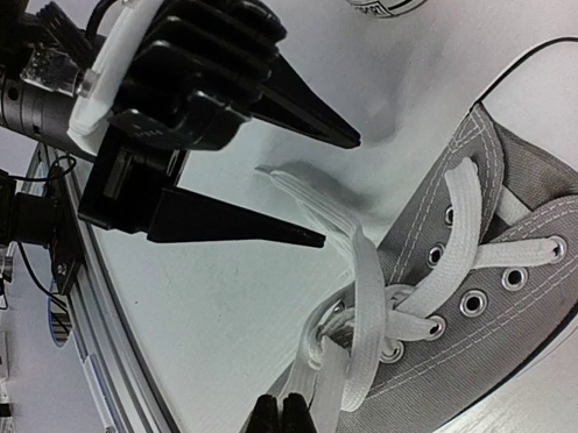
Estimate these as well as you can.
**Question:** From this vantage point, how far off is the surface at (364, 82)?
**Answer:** I'd estimate 22.4 centimeters.

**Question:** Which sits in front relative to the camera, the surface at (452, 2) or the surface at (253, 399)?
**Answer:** The surface at (452, 2) is nearer.

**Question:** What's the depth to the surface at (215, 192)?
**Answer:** Its depth is about 29.4 centimeters.

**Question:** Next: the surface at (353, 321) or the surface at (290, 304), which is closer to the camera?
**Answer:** Looks like the surface at (353, 321).

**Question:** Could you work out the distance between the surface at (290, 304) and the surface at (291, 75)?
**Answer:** Just about 13.2 centimeters.

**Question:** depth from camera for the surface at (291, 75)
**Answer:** 16.1 centimeters.

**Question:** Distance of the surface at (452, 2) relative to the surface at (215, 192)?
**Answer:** Just about 20.6 centimeters.

